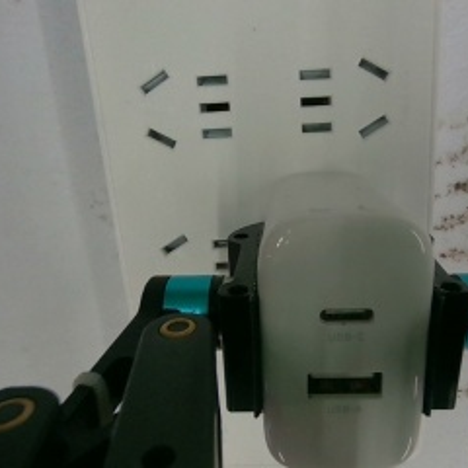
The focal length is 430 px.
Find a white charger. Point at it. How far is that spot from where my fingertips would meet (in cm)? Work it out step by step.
Where the fingertips would meet: at (315, 258), depth ≈ 11.2 cm
White charger: at (348, 264), depth ≈ 7.1 cm
Ahead = object depth − fingertip depth = 7.1 − 11.2 = -4.1 cm
Right of the fingertips ≈ 0.2 cm
Down from the fingertips ≈ -0.1 cm
Total distance = √(ahead² + right² + down²) = √((-4.1)² + 0.2² + (-0.1)²) = 4.1 cm
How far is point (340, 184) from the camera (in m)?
0.097
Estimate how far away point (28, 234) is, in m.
0.145
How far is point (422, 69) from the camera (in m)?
0.102
